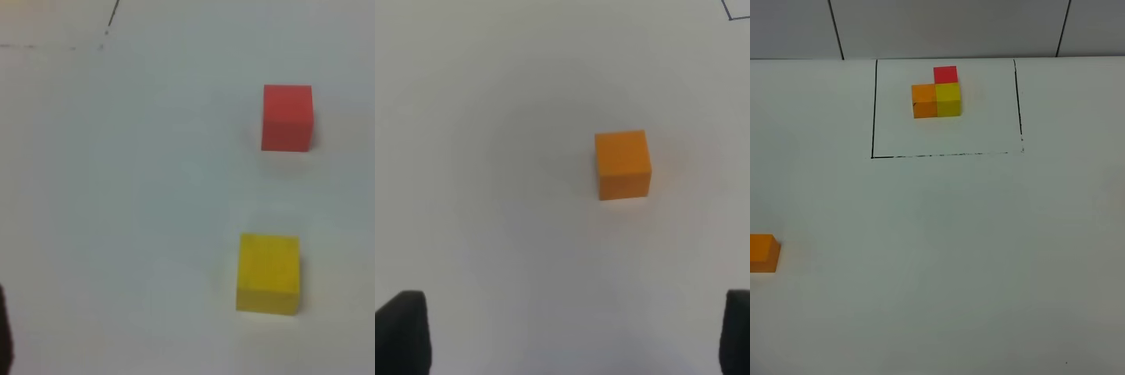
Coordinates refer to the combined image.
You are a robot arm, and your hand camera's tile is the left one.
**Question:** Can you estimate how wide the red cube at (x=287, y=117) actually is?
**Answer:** around 1.6 inches

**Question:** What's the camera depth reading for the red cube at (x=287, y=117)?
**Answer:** around 16.8 inches

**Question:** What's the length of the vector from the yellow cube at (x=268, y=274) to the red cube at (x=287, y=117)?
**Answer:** around 5.5 inches

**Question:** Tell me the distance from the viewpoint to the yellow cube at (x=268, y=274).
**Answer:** around 13.6 inches

